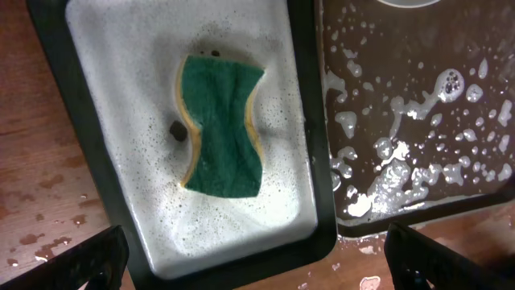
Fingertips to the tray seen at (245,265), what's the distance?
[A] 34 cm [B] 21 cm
B

